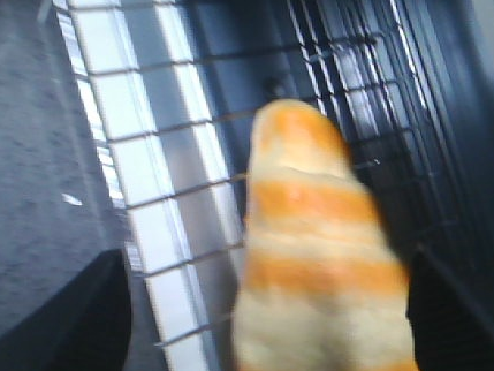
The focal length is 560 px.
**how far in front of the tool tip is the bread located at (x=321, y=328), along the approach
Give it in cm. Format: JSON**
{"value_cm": 4.2}

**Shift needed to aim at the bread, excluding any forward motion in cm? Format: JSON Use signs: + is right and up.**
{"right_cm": 1.4, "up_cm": -4.5}

